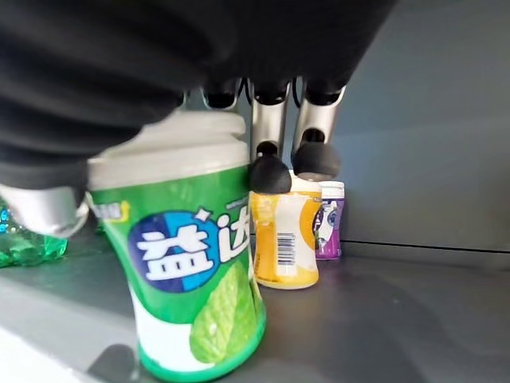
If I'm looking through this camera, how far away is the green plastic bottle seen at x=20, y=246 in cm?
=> 24.7 cm
